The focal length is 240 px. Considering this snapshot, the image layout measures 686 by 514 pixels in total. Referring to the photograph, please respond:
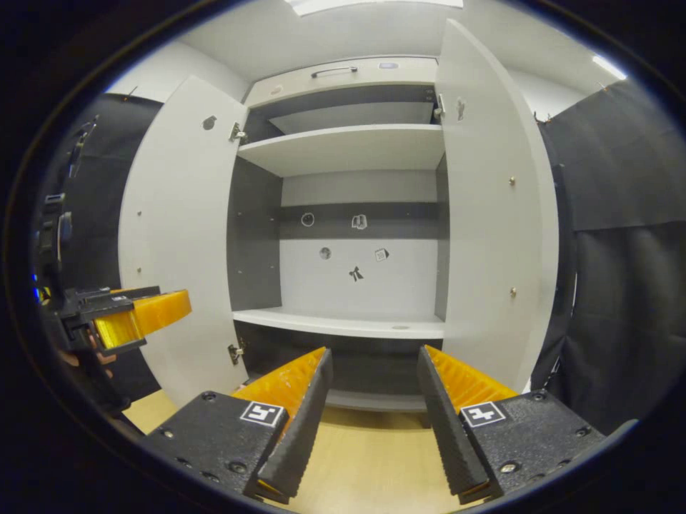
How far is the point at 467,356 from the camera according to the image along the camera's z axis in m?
0.224

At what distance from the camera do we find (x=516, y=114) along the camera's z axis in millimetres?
100

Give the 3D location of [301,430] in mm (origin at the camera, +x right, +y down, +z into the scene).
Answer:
(-20, 78, 65)

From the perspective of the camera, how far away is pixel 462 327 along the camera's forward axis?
262 millimetres

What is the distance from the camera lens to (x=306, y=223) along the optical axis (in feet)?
2.432

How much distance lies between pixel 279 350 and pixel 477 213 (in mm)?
660

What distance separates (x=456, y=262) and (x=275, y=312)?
485 millimetres

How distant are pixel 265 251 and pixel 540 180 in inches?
26.92

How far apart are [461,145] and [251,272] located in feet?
1.928

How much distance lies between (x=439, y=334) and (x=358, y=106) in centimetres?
66.3

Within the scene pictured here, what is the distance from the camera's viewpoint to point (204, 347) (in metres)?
0.373

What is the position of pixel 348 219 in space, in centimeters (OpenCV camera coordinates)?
(1.5, -13.3, 70.7)

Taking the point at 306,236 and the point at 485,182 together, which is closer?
the point at 485,182

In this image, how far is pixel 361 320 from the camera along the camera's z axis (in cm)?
55.1

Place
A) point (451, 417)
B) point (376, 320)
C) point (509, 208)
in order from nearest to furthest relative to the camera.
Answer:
point (451, 417) → point (509, 208) → point (376, 320)

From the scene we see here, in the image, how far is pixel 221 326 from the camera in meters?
0.444

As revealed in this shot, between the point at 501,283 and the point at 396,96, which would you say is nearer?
the point at 501,283

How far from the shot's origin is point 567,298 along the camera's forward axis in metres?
0.667

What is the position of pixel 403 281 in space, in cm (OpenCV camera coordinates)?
(18.3, 8.5, 67.3)

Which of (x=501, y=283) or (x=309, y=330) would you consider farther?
(x=309, y=330)

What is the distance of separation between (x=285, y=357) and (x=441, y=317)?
0.460 metres

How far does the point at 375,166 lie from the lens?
0.631m

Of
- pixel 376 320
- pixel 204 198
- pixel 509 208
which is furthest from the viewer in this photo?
pixel 376 320
